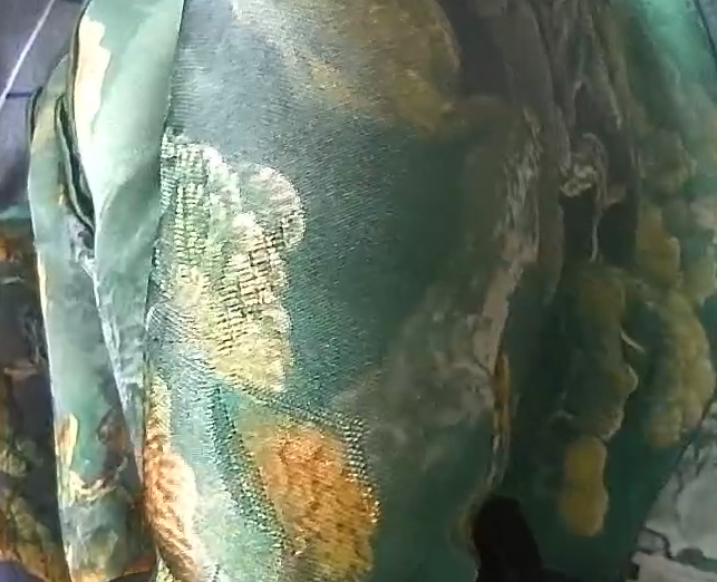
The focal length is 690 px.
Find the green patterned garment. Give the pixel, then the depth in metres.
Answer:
(432, 278), 0.077 metres

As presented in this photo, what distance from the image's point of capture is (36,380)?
0.12 metres

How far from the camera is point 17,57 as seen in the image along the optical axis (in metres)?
0.19

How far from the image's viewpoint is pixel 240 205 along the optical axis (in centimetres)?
7.4

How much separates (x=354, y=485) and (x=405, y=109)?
1.67 inches

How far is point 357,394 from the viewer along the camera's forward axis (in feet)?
0.24

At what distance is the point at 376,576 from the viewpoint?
0.07 meters

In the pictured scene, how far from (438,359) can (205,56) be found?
1.78 inches

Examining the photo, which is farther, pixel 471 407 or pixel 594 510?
pixel 594 510

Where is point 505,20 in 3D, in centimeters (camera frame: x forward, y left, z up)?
(9.0, -2.1, 3.8)

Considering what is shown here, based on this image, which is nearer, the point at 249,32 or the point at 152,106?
the point at 249,32

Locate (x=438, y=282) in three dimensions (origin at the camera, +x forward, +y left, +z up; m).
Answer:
(0.077, -0.009, 0.001)

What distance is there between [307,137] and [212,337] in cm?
2.4

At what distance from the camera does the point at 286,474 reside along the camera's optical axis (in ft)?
0.23

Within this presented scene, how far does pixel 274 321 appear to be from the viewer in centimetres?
7.2

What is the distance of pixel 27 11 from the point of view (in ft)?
0.65

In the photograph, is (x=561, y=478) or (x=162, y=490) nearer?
(x=162, y=490)
